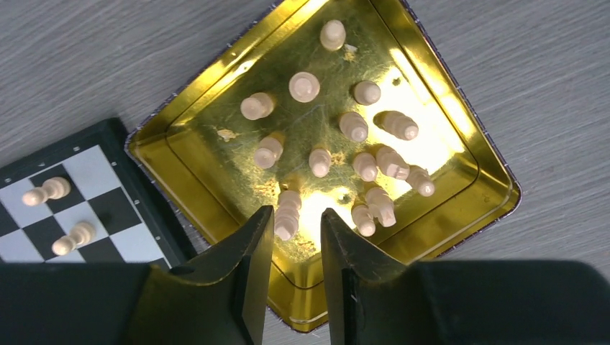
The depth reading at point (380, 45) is 7.9 inches.
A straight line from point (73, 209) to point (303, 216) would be 6.9 inches long.
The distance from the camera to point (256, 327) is 3.5 inches.
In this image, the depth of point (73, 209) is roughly 9.2 inches.
